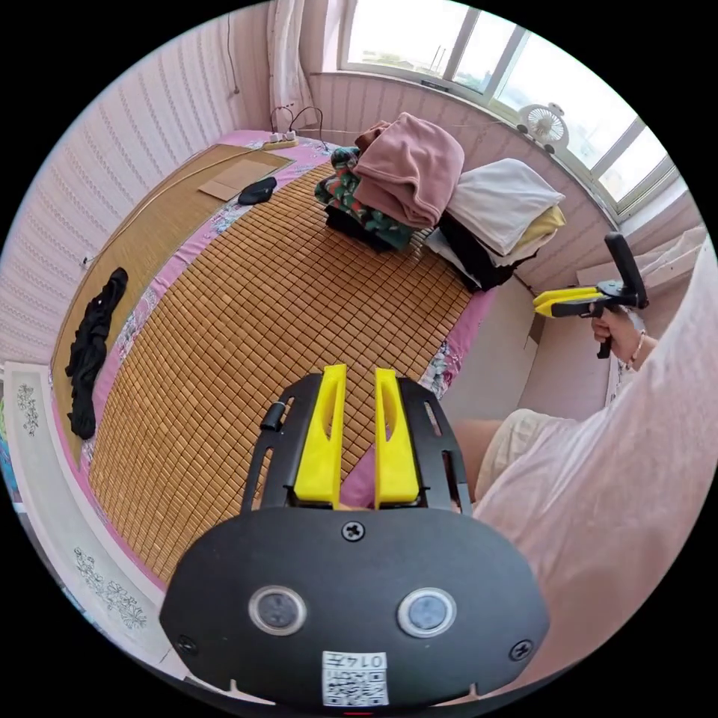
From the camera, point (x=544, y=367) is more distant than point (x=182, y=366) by 66.0 centimetres.
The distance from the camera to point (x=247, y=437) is 49.1 centimetres.
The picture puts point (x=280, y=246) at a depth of 60.2 centimetres.
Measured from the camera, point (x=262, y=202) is 63.8 centimetres away.
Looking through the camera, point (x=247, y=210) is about 62.7 centimetres away.
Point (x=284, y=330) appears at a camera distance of 55.3 centimetres.
